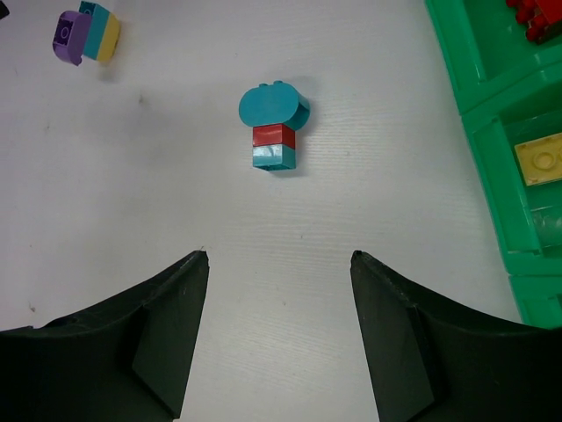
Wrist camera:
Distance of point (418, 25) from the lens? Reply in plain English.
Point (418, 25) sits about 30.0 centimeters away.
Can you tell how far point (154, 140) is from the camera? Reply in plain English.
42.4 centimeters.
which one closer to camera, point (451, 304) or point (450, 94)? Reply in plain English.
Point (451, 304), I think.
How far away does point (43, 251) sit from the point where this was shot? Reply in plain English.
It's 50.8 centimeters away.
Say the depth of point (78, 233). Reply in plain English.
Close to 47.6 centimeters.
